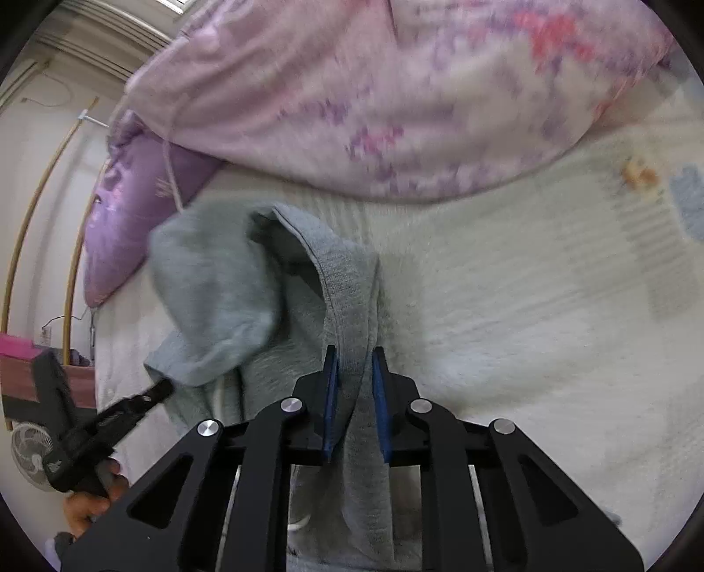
Where along the depth axis is the spot at pixel (131, 324), counting from the camera? Answer in a sentence.
The distance from the camera to the spot at pixel (131, 324) is 41.2 cm.

Find the real distance, not the image one, between the pale fuzzy bedspread @ (528, 308) and the floral quilt @ (374, 101). Answer in a sentence.
The distance separating the pale fuzzy bedspread @ (528, 308) and the floral quilt @ (374, 101) is roughly 17.8 cm.

Does the camera see the spot at pixel (284, 386) at a greater distance than the pale fuzzy bedspread @ (528, 308)? Answer yes or no.
Yes

Which is farther out, the floral quilt @ (374, 101) or the spot at pixel (515, 359)? Answer in a sentence.
Comparing the spot at pixel (515, 359) and the floral quilt @ (374, 101), the more distant object is the floral quilt @ (374, 101).

